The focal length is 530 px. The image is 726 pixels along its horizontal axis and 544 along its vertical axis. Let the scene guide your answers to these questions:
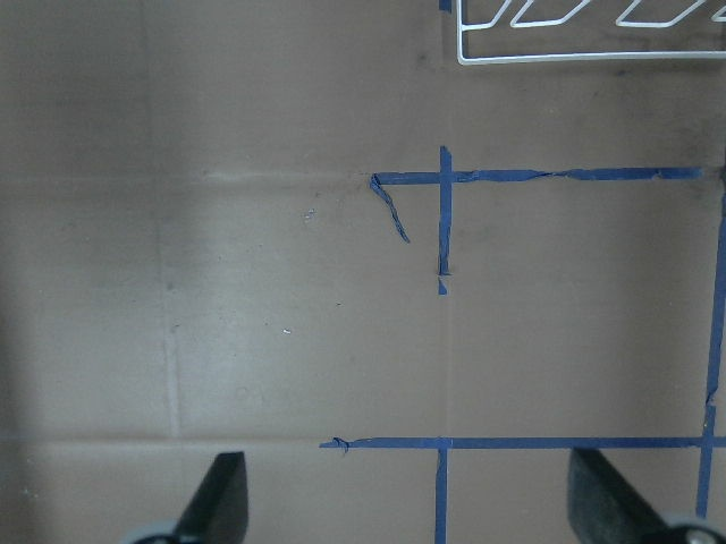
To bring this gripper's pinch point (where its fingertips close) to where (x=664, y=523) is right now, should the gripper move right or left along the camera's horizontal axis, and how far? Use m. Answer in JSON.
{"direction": "right", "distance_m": 0.052}

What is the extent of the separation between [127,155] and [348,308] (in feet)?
0.77

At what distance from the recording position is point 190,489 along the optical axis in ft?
1.65

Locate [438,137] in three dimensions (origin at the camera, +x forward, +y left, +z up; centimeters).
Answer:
(44.8, -6.2, 11.4)

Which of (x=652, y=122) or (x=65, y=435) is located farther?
(x=65, y=435)

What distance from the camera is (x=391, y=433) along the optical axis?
19.18 inches

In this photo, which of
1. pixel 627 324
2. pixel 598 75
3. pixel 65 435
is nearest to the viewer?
pixel 598 75

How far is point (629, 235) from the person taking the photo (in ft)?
1.49

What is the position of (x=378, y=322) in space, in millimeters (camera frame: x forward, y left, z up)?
(472, -12, -45)

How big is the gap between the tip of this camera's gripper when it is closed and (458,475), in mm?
363

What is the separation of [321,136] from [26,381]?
0.36m

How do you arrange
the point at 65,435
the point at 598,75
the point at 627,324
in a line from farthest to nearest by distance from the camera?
the point at 65,435 > the point at 627,324 > the point at 598,75

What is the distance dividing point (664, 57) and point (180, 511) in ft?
1.94

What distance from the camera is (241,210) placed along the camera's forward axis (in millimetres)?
462

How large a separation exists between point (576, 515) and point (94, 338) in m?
0.46

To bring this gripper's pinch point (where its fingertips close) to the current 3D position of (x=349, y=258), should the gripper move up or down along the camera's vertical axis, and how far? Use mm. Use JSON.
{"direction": "up", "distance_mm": 69}

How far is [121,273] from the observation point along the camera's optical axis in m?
0.47

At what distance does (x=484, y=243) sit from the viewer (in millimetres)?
459

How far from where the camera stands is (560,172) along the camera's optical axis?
0.45m

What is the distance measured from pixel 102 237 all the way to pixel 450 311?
317 millimetres

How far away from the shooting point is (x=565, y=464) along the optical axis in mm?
485

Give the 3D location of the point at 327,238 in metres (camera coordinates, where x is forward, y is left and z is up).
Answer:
(0.463, 0.033, 0.029)

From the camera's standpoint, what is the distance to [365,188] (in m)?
0.46

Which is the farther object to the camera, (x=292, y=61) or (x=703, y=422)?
(x=703, y=422)

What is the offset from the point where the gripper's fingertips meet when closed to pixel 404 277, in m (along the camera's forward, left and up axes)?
(0.306, -0.023, 0.053)

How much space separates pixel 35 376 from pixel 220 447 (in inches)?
7.27
